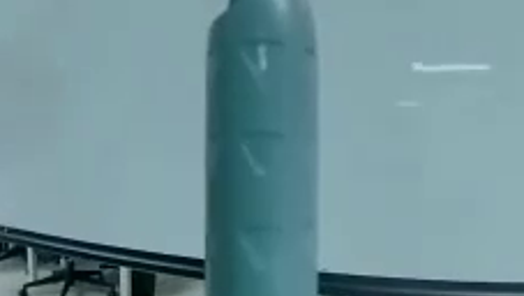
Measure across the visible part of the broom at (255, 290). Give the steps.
Real size: about 2.3 cm
Edges: (208, 290), (315, 290)
Apparent size = 315 - 208 = 107 px
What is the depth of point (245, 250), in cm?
6.9
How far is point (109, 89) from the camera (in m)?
0.321
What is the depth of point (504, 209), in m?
0.242
